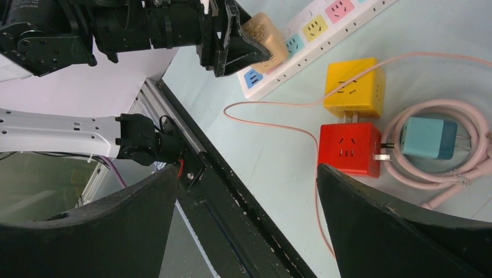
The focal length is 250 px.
Would swinging the camera left bring the white power strip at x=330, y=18 closer to the middle of the image? No
Using clock directions with 12 straight ahead, is the white power strip nearer 9 o'clock or 3 o'clock for someone in front of the camera facing it? 9 o'clock
